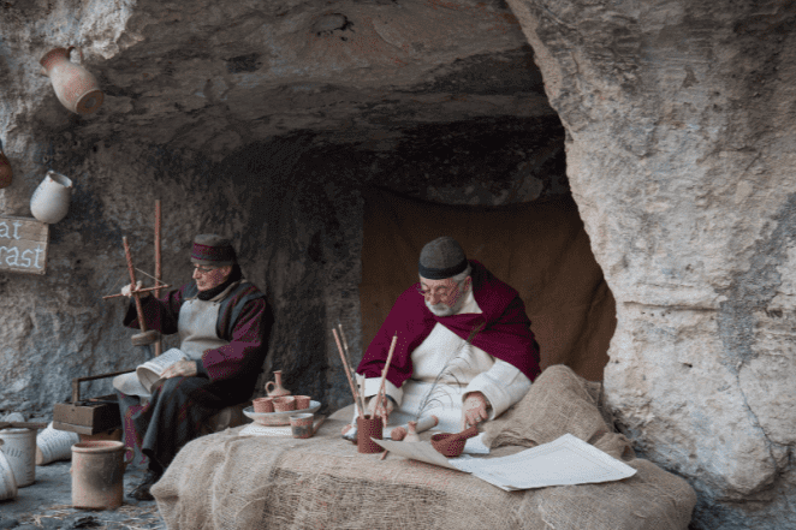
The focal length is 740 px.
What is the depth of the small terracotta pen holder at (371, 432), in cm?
292.8
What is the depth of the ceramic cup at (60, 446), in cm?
447.3
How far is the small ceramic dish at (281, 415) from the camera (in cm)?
339.6
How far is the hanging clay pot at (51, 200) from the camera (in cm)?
447.3
